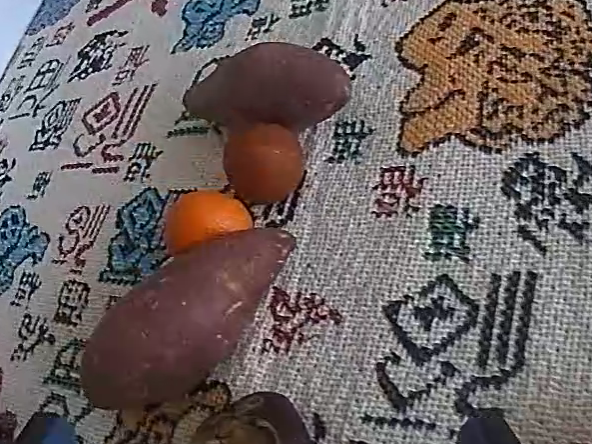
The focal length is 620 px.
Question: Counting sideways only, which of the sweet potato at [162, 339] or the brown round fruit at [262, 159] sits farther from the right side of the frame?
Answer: The sweet potato.

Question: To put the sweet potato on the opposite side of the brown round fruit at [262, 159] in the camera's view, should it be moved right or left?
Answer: Right.

